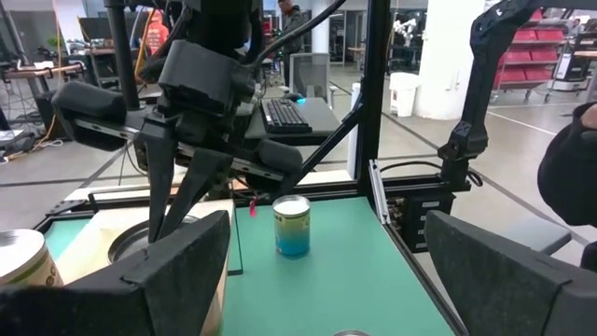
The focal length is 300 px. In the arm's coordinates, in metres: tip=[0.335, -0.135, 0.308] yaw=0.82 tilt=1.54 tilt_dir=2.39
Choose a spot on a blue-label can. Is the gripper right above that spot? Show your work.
Blue-label can: at (292, 225)
Where the gripper would land: below the picture
Error right in the picture ~ -0.023 m
Error up in the picture ~ 0.363 m
Picture right, in the arm's axes = (cos(yaw), sin(yaw)) = (cos(0.82), sin(0.82)) = (0.682, 0.731)
Picture up, in the arm's axes = (-sin(yaw), cos(yaw)) = (-0.731, 0.682)
Move = error right * picture right + error up * picture up = -0.023 * (0.682, 0.731) + 0.363 * (-0.731, 0.682) = (-0.281, 0.231) m
Target = tip + move = (0.335, -0.135) + (-0.281, 0.231) = (0.054, 0.096) m
Length of the move = sqrt((-0.281)**2 + 0.231**2) = 0.364 m
Lined up (within 0.02 m)? 0.364 >= 0.02, so no
